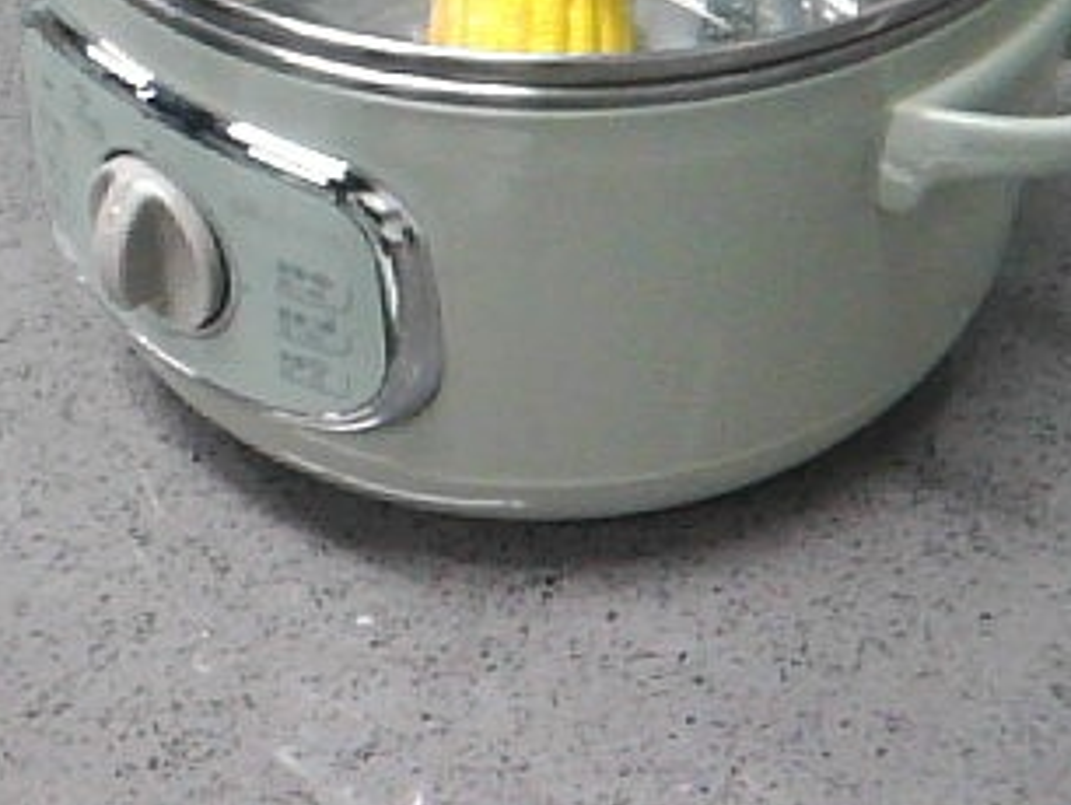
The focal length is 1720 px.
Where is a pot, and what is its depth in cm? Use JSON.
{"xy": [477, 285], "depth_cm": 34.4}
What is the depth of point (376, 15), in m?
0.493
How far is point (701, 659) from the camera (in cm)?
40.4
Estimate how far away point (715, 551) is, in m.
0.423
